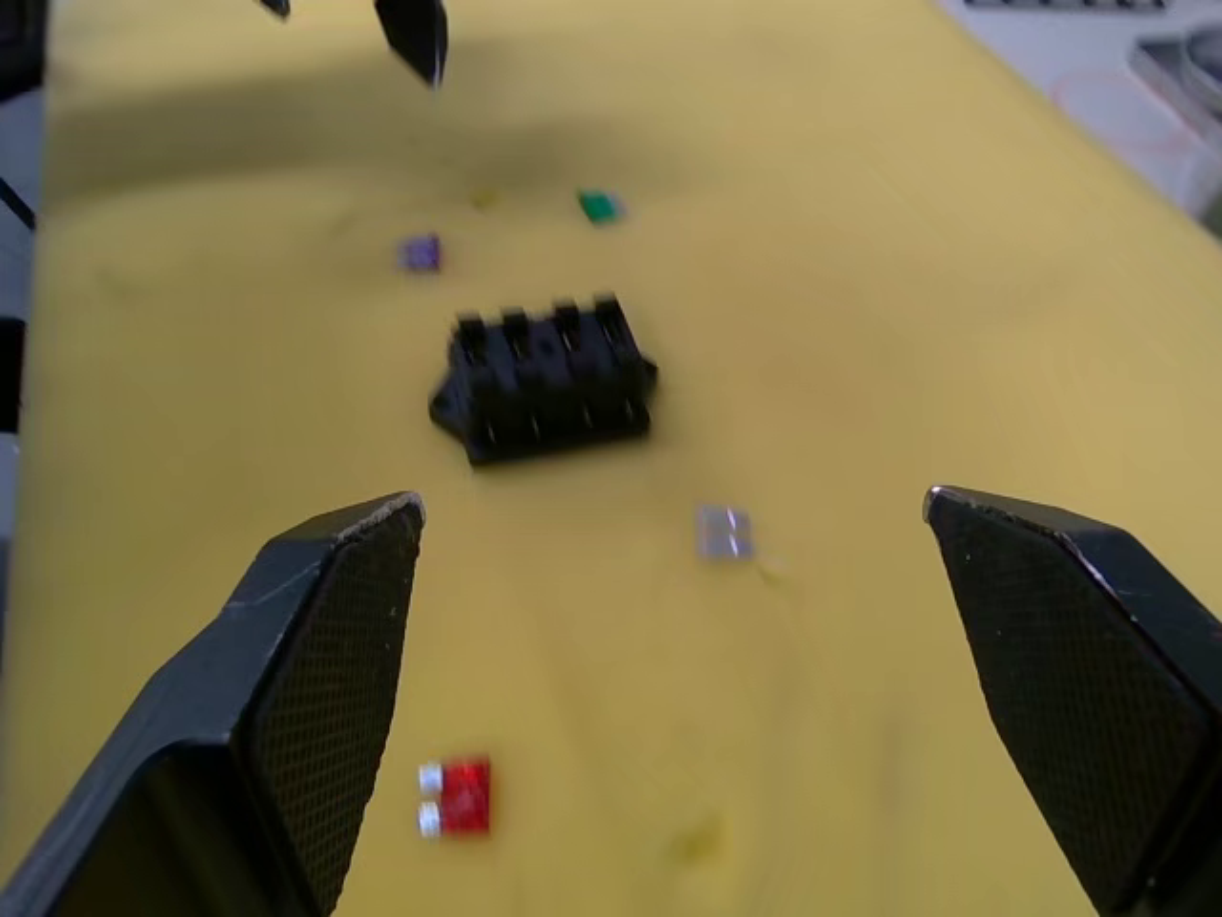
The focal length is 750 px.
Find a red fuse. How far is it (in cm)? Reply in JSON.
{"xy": [455, 793], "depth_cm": 18.9}
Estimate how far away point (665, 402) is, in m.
0.26
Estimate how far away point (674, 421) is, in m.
0.26
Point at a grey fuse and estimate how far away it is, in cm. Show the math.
Pixel: (724, 532)
Edge pixels: (697, 533), (751, 533)
Size in pixels = 751 - 697 = 54 px
Actual size ≈ 1.6 cm
Distance from the camera = focal length × actual size / size in pixels = 750 × 1.6 / 54 = 22.2 cm
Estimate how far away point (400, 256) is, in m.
0.31
